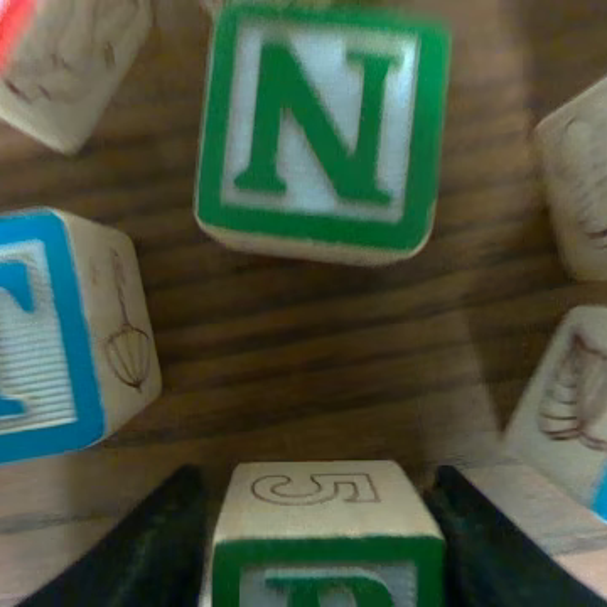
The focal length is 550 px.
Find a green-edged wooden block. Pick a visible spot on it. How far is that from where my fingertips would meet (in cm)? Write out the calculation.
Where the fingertips would meet: pixel (305, 497), depth ≈ 9.5 cm
Green-edged wooden block: pixel (327, 538), depth ≈ 6.8 cm
Ahead = object depth - fingertip depth = 6.8 - 9.5 = -2.7 cm
Right of the fingertips ≈ 0.3 cm
Down from the fingertips ≈ -0.4 cm
Total distance = sqrt(ahead^2 + right^2 + down^2) = sqrt((-2.7)^2 + 0.3^2 + (-0.4)^2) = 2.7 cm
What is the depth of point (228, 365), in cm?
9.9
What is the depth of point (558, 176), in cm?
9.4
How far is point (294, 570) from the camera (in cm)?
6.8
